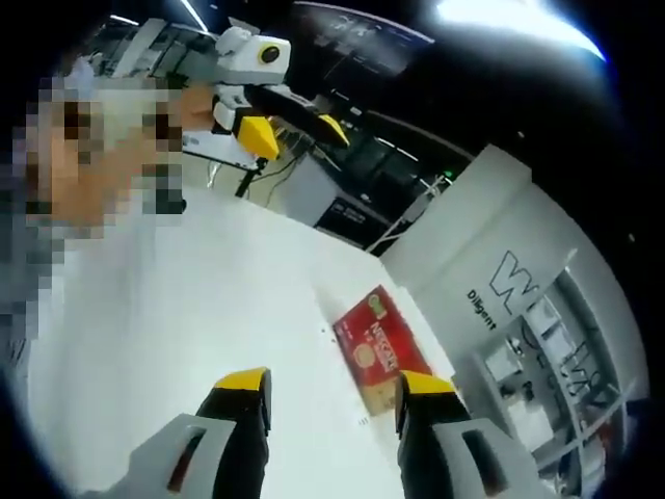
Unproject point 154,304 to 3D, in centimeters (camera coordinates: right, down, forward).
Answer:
(-27.9, 5.5, 25.9)

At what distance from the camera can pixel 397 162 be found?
3.619 meters

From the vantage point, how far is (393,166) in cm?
366.7

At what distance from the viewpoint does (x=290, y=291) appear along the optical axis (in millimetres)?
515

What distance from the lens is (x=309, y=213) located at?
2.373 metres

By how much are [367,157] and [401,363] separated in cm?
443.5

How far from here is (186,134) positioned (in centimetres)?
45.4

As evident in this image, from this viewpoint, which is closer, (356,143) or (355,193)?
(355,193)

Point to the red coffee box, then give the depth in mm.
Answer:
(381, 345), 413 mm

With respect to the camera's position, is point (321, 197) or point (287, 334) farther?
point (321, 197)

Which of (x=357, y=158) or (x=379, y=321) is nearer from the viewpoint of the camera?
(x=379, y=321)

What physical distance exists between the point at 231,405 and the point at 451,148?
13.429 feet

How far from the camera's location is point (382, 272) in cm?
106.3

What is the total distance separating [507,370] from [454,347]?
2.988 ft

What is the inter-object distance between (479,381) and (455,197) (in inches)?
82.57

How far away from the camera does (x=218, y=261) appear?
1.382ft

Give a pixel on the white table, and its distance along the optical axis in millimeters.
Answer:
(187, 343), 264 millimeters

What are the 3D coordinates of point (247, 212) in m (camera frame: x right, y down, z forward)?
(-0.261, -0.173, 0.631)

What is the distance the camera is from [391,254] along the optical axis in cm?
275.8
